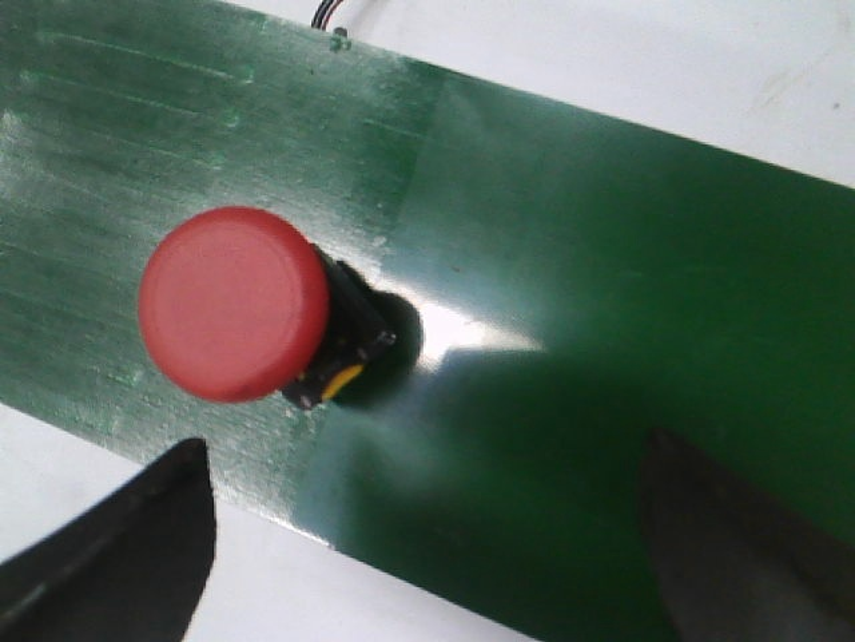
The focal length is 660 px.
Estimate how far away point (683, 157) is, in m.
0.191
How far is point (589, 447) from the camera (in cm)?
18.6
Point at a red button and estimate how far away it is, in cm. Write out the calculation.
Position in the image: (233, 290)
Edge pixels: (233, 206), (233, 400)
Span in the image = 400 − 206 = 194 px
Physical span ≈ 3.9 cm
Depth = focal length × physical span ÷ span in the image = 660 × 3.9 ÷ 194 = 13.3 cm
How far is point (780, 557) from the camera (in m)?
0.075
